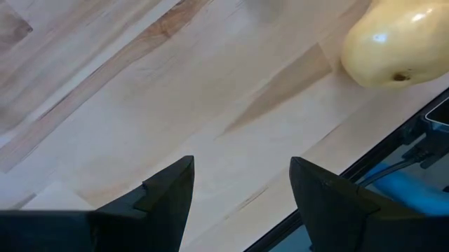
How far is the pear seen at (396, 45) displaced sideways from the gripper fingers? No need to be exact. 10 centimetres to the right.
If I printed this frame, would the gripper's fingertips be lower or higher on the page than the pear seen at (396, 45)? Lower.
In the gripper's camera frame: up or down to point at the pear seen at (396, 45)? Up.
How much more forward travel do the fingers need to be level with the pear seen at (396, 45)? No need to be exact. Approximately 6 centimetres.
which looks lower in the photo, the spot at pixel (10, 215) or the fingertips The spot at pixel (10, 215).
